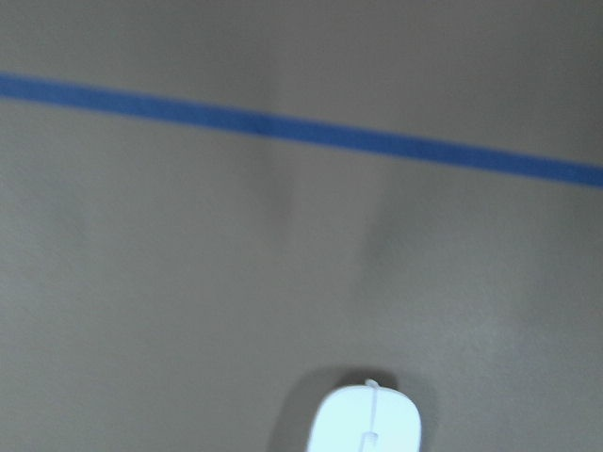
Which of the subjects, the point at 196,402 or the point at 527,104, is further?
the point at 196,402

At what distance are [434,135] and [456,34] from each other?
0.044 m

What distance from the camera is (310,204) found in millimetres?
203

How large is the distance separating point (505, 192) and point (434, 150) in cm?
4.1

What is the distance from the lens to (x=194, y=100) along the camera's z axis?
0.191m

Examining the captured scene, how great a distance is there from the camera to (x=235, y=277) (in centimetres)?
21.1

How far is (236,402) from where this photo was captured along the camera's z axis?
0.745ft

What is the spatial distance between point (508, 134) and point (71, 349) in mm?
233

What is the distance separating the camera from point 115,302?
20.9 cm

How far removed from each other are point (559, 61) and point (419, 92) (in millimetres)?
65

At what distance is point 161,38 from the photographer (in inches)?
7.29

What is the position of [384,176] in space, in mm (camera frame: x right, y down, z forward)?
(39, -24, 203)

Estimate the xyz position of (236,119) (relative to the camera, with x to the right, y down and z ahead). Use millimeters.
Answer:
(-29, -48, 194)

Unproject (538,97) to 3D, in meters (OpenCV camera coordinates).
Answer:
(0.109, -0.060, 0.200)

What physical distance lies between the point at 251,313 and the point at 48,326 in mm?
97

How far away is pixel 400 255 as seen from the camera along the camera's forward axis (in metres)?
0.213

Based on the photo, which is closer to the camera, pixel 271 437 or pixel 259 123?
pixel 259 123

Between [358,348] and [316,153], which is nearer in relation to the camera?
[316,153]

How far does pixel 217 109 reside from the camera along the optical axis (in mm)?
193

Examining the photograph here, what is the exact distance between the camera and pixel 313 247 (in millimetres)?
209

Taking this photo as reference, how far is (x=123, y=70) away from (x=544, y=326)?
0.779ft
